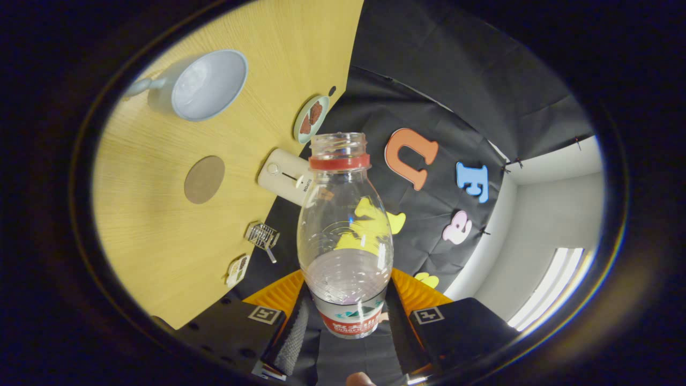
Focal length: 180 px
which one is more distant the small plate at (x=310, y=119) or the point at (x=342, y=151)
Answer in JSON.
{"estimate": "small plate at (x=310, y=119)"}
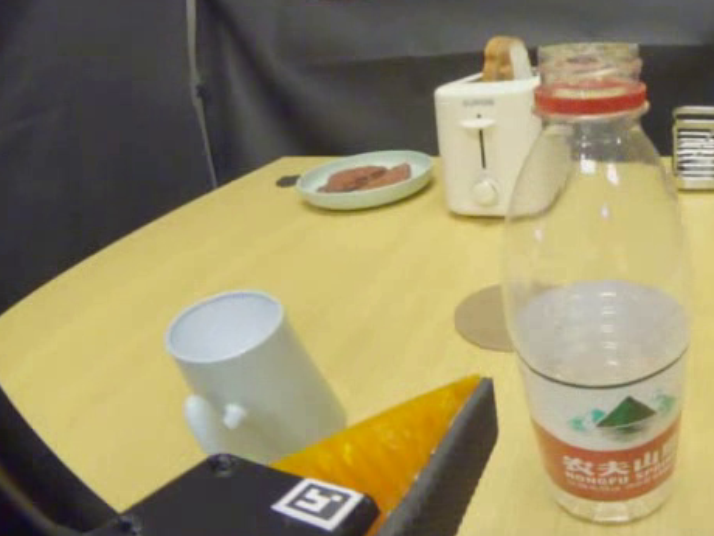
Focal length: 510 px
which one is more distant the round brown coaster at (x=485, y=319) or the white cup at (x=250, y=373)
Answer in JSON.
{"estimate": "round brown coaster"}
